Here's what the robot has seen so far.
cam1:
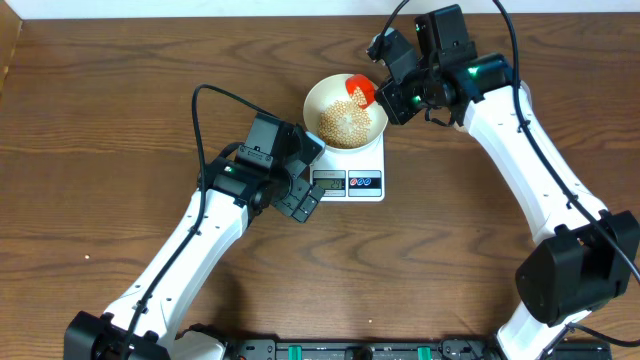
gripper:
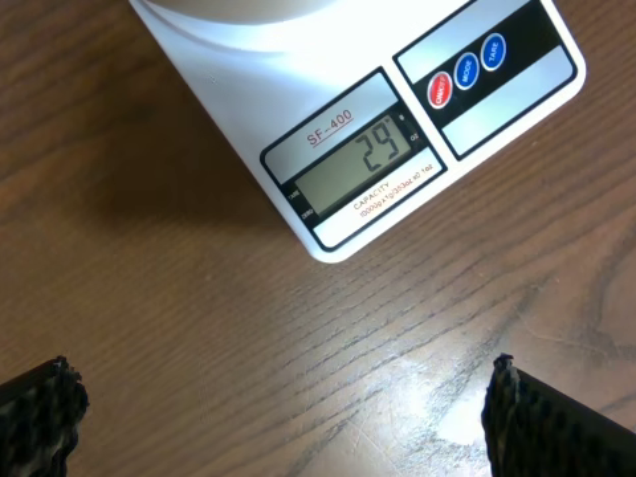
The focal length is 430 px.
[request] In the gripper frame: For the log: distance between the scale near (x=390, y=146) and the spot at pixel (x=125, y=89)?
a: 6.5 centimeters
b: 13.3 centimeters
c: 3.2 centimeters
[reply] b
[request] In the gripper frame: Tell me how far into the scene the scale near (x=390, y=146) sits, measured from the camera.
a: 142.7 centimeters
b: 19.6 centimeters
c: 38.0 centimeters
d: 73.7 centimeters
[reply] b
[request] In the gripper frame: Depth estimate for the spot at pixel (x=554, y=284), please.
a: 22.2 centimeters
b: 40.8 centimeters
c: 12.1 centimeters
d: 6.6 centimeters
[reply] a
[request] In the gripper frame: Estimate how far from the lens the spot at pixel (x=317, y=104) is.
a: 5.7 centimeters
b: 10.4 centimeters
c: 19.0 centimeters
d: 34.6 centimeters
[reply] c
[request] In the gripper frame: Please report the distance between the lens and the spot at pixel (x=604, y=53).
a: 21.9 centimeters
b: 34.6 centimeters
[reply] a
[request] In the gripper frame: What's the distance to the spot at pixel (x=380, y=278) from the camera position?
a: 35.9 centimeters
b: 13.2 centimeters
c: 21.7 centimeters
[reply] c
